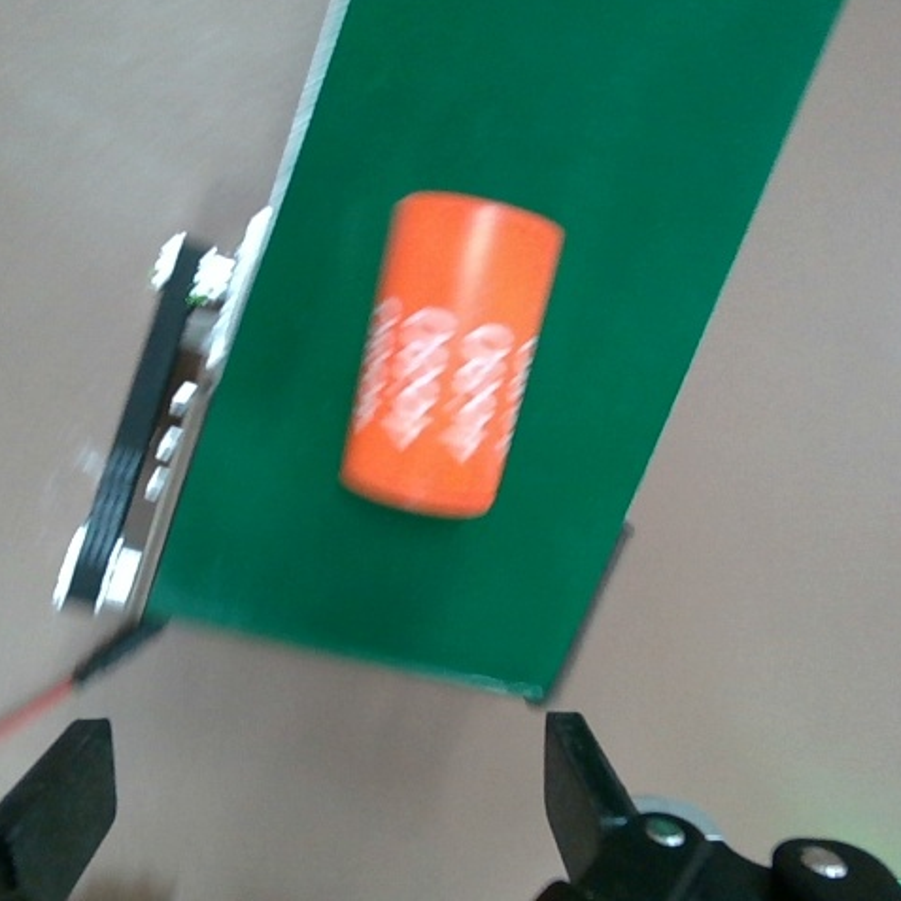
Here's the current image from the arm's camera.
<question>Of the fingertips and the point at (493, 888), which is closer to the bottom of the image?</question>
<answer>the point at (493, 888)</answer>
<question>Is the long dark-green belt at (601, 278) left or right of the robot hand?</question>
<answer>right</answer>
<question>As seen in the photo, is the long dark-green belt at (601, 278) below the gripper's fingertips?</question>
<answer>no</answer>
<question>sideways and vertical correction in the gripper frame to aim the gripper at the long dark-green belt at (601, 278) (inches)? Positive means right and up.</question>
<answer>(+3.2, +4.4)</answer>
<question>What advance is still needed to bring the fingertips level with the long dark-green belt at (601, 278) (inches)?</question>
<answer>3.1</answer>
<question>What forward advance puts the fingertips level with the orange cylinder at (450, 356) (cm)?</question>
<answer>5.1</answer>
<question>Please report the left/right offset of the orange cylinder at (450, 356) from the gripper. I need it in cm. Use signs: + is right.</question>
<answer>+3.0</answer>
